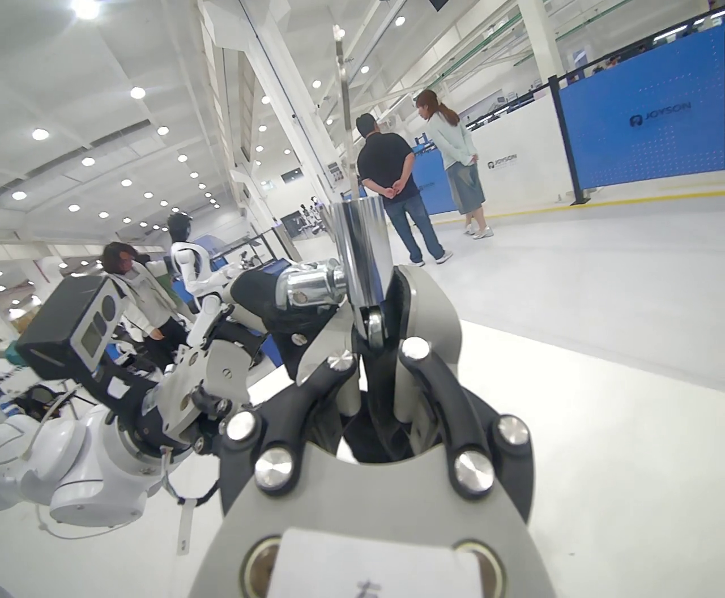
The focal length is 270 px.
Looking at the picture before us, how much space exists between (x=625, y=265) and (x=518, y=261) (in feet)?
2.332

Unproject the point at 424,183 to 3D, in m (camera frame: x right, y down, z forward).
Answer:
(0.863, -1.551, 4.355)

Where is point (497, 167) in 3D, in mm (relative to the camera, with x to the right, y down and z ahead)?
(1494, -1342, 3214)

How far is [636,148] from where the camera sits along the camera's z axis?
6.805ft

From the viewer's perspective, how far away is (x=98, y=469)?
0.592 feet

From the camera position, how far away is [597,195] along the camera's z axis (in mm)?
2630

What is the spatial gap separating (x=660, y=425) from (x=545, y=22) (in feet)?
11.462

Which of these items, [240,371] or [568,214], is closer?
[240,371]

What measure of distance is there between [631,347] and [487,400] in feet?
3.841

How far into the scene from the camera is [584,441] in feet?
1.040

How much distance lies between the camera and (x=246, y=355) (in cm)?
21.4

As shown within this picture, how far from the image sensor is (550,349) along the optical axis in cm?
46.1

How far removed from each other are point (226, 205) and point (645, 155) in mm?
6995

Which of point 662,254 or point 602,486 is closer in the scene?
point 602,486

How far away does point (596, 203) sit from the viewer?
8.190 feet

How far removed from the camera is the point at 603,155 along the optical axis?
2.297 metres

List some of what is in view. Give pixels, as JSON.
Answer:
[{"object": "flat metal key", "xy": [346, 113]}, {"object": "small chrome lock", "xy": [362, 248]}]
